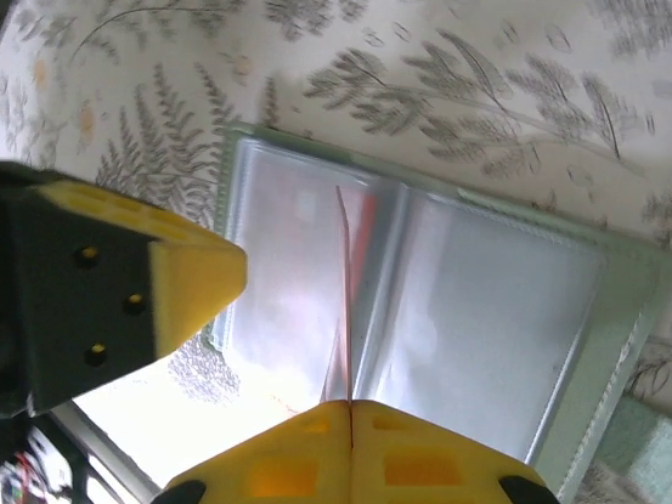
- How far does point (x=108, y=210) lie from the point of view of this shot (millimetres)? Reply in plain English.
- 136 mm, roughly.
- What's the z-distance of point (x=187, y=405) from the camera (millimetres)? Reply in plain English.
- Maybe 252 mm.
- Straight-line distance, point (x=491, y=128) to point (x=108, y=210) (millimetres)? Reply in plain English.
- It's about 113 mm.
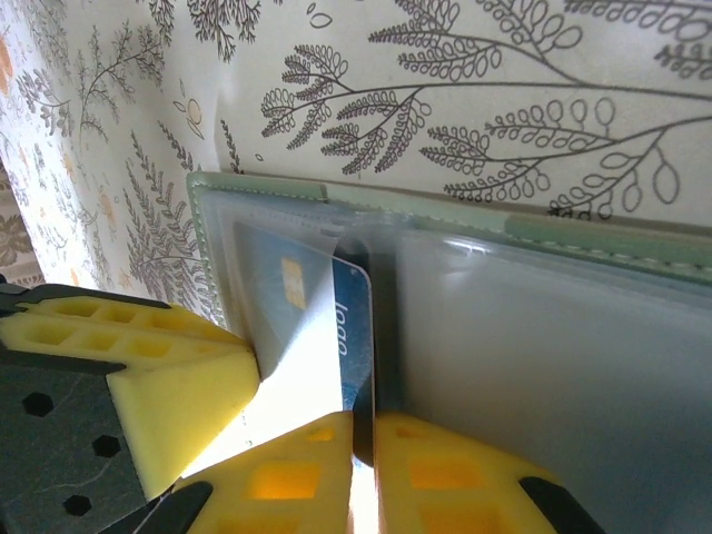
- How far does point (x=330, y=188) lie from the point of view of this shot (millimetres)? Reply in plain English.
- 97 mm, roughly.
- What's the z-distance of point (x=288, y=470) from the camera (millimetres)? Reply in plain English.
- Maybe 71 mm.
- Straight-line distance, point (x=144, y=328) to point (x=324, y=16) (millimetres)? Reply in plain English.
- It's about 94 mm.
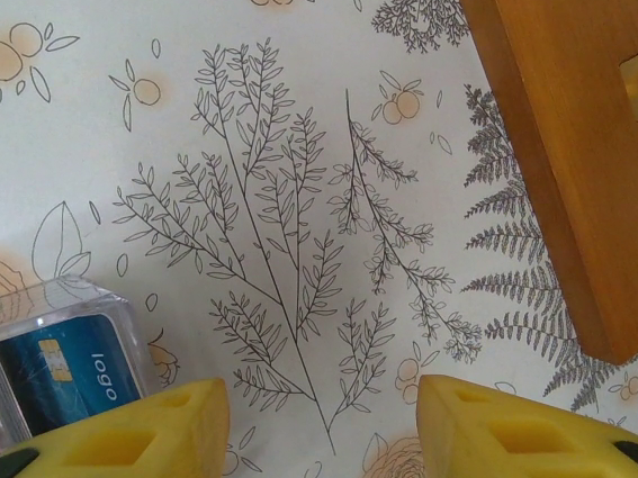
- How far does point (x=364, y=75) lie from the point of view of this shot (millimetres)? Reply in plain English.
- 163 mm, roughly.
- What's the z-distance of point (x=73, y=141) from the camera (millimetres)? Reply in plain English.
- Maybe 137 mm.
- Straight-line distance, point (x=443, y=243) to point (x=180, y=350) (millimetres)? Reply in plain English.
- It's about 108 mm.
